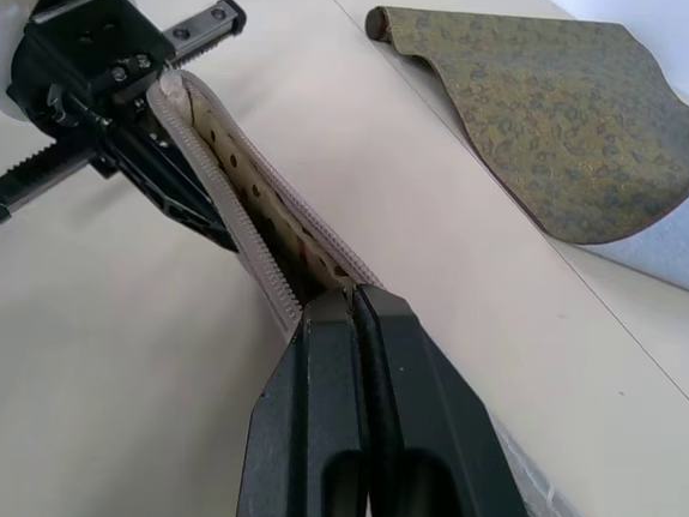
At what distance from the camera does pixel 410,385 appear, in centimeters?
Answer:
Somewhere near 6.5 cm.
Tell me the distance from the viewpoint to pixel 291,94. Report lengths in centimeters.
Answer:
Around 32.2 cm.
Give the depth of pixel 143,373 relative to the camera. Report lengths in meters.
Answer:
It's about 0.184 m away.
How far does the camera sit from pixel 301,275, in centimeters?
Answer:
Somewhere near 11.2 cm.
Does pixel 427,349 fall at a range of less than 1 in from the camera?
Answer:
no
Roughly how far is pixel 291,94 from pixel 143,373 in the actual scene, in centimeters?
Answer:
Approximately 21.4 cm.
